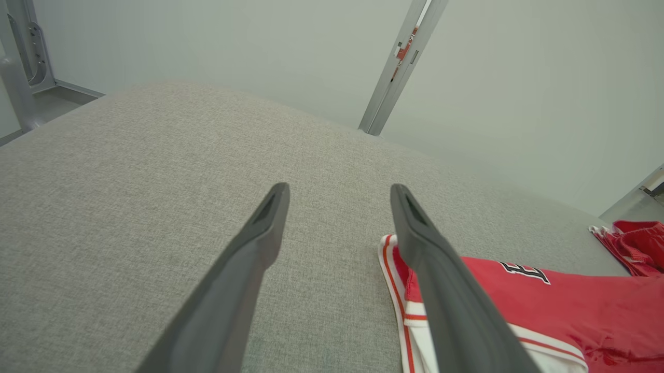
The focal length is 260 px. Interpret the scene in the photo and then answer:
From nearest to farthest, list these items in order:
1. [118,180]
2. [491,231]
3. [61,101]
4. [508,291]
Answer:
1. [118,180]
2. [508,291]
3. [491,231]
4. [61,101]

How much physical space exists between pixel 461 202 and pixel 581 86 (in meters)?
0.66

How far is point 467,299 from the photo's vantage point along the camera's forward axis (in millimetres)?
60

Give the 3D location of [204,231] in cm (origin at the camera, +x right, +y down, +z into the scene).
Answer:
(-10.6, 4.6, 20.5)

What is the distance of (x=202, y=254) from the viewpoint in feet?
0.62

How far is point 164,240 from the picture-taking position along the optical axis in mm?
189

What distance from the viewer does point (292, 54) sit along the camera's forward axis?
680 mm

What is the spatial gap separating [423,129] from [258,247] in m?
0.78

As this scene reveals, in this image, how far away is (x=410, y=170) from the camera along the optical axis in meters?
0.39

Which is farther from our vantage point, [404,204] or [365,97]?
[365,97]

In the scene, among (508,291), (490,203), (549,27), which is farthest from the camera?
(549,27)

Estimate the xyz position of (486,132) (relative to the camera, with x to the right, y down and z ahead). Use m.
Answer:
(0.470, -0.135, 0.769)

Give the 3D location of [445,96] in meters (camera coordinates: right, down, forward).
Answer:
(0.319, -0.229, 0.716)

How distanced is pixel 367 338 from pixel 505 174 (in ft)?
2.88

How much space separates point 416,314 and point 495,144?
776 millimetres

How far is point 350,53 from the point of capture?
2.194ft

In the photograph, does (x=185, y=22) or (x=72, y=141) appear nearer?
(x=72, y=141)

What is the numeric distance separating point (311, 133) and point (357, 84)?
0.40 m

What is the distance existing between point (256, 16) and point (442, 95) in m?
0.54

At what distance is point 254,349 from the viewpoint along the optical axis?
159 millimetres

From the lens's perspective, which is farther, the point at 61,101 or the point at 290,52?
the point at 61,101

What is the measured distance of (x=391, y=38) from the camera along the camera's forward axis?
2.107 ft

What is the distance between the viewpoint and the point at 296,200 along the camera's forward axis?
0.26 meters
